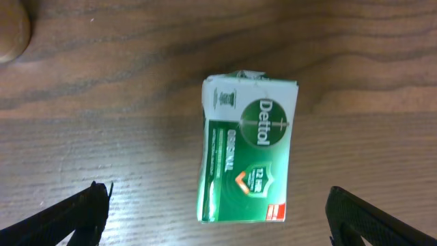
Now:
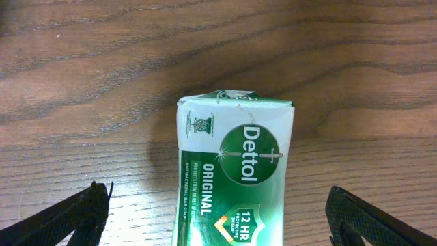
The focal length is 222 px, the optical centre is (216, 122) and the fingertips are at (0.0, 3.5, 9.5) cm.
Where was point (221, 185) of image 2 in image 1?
[241, 147]
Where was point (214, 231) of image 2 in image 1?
[234, 184]
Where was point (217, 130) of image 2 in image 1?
[239, 103]
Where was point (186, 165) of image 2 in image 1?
[213, 131]
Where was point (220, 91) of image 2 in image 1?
[239, 72]
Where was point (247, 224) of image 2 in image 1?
[260, 178]
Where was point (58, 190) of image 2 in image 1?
[93, 158]
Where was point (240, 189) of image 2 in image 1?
[256, 150]
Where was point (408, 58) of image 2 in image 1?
[387, 49]
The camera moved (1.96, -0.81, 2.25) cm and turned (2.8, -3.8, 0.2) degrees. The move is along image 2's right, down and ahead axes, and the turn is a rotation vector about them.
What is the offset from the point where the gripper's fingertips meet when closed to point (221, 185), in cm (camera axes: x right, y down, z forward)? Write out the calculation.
In image 1: (241, 147)
Lens distortion: small
With the camera's turn undone = (241, 147) rotated by (-2.8, 3.8, -0.2) degrees = (256, 158)
Parallax in x = 256 - 221 = 35 px
Pixels from centre = 256 - 216 = 40 px
Depth = (focal length * move right - pixels from centre * move ahead) / parallax = (222 * 1.96 - 40 * 2.25) / 35 = (435.12 - 90) / 35 = 345.12 / 35 = 9.9 cm
Right of the camera = (x - centre x) * depth / focal length = (221 - 216) * 9.9 / 222 = 0.2 cm
Down from the camera = (y - centre y) * depth / focal length = (185 - 122) * 9.9 / 222 = 2.8 cm
From the fingertips = (right, down, depth) - fingertips = (0.2, 2.8, 9.9) - (0.0, 3.5, 9.5) = (0.2, -0.7, 0.4) cm
Between the fingers? maybe
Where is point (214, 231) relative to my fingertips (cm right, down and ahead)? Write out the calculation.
In image 1: (234, 184)
Lens distortion: small
With the camera's turn undone = (234, 184) rotated by (-2.8, 3.8, -0.2) degrees = (250, 196)
Parallax in x = 250 - 214 = 36 px
Pixels from centre = 250 - 216 = 34 px
Depth = (focal length * move right - pixels from centre * move ahead) / parallax = (222 * 1.96 - 34 * 2.25) / 36 = (435.12 - 76.5) / 36 = 358.62 / 36 = 10.0 cm
Right of the camera = (x - centre x) * depth / focal length = (214 - 216) * 10.0 / 222 = -0.1 cm
Down from the camera = (y - centre y) * depth / focal length = (231 - 122) * 10.0 / 222 = 4.9 cm
From the fingertips = (right, down, depth) - fingertips = (-0.1, 4.9, 10.0) - (0.0, 3.5, 9.5) = (-0.1, 1.4, 0.5) cm
Between the fingers? maybe
